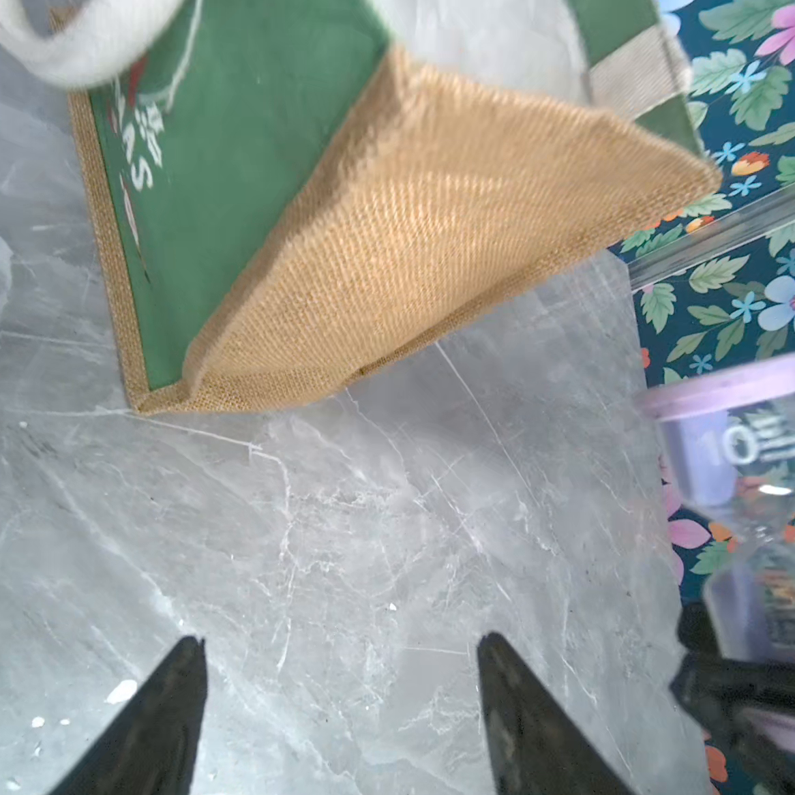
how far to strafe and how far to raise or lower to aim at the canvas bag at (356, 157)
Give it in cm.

0.1 cm to the right; 8.7 cm up

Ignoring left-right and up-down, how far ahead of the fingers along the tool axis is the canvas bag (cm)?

5.0 cm

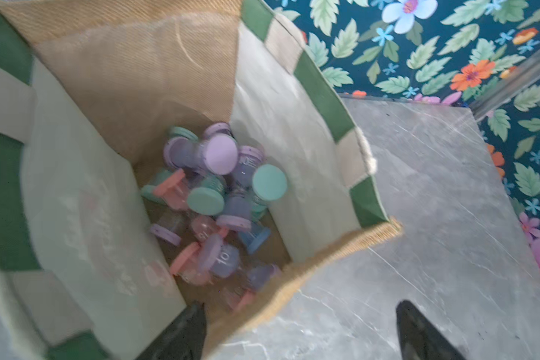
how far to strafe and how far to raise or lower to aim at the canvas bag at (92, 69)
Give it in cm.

18.2 cm to the left; 6.4 cm up

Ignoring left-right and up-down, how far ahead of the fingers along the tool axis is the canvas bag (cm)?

16.5 cm

